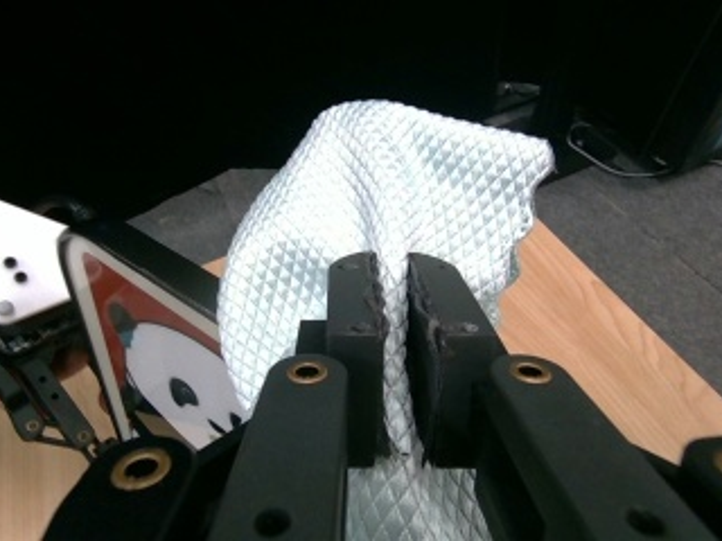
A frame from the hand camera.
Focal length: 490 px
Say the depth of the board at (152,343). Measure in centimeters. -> 16.3 cm
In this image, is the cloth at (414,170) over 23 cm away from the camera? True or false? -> false
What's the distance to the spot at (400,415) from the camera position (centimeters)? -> 8.7 cm
